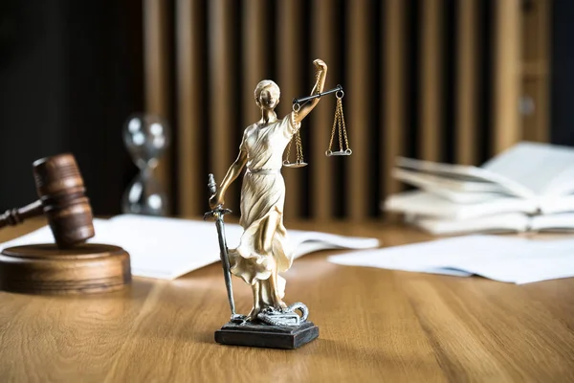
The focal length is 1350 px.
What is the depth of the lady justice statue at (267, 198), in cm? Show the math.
Endpoints: (264, 80), (264, 347)
Actual size: about 16.8 cm
Apparent size = 347 - 80 = 267 px
Depth = focal length * actual size / apparent size = 1350 * 16.8 / 267 = 84.9 cm
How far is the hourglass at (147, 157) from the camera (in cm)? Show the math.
Endpoints: (146, 113), (145, 215)
Actual size: about 13.2 cm
Apparent size = sqrt((146 - 145)^2 + (215 - 113)^2) = 102 px
Depth = focal length * actual size / apparent size = 1350 * 13.2 / 102 = 174.7 cm
